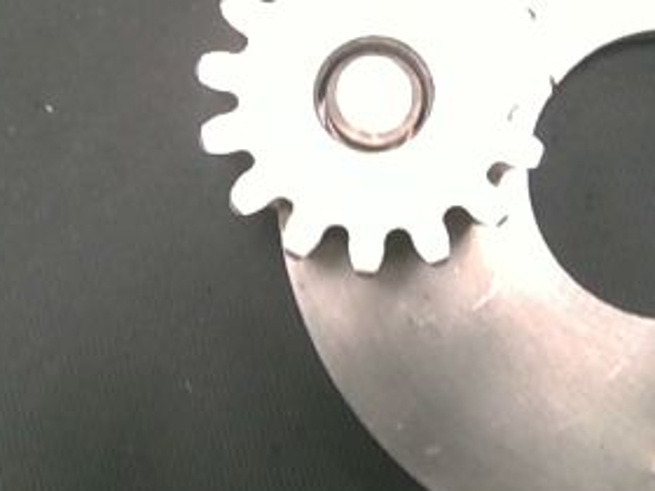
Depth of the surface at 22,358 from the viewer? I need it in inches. ~6.3 in.
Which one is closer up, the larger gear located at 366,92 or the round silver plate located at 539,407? The larger gear.
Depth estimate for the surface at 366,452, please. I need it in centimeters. ~16.2 cm.
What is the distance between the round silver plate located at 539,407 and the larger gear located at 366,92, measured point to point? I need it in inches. ~2.4 in.
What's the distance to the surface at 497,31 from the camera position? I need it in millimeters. ~128 mm.
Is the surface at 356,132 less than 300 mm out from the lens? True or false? True.
